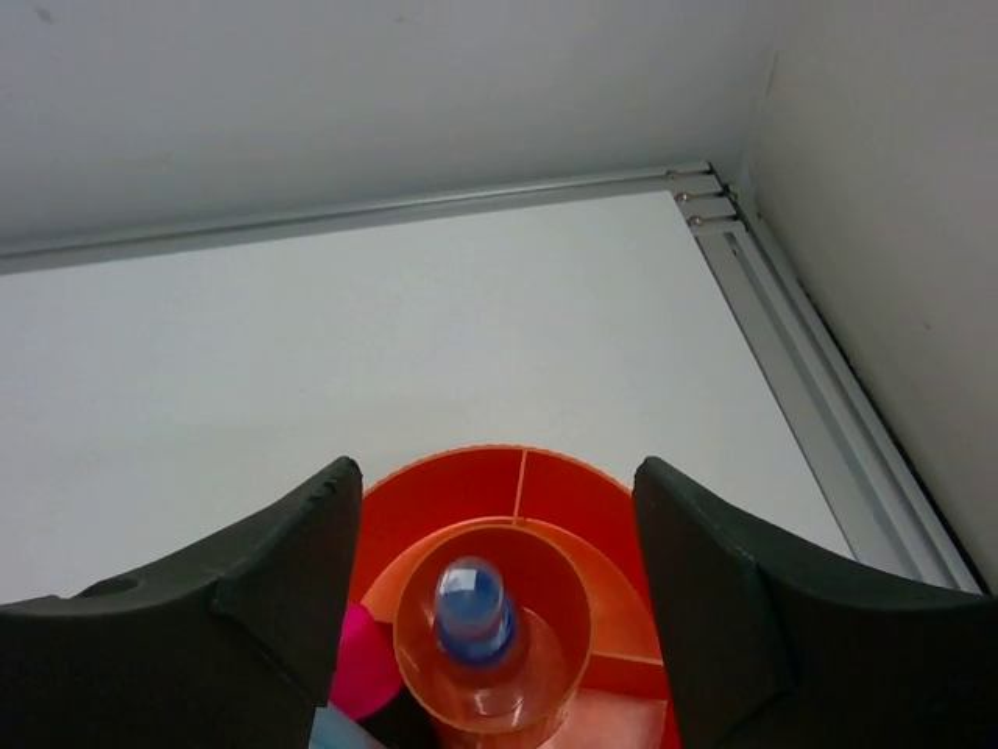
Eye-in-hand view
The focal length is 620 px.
- approach-axis distance from fingertips to the tub near (577,500): 2.1 inches
- required lateral move for the tub near (577,500): right
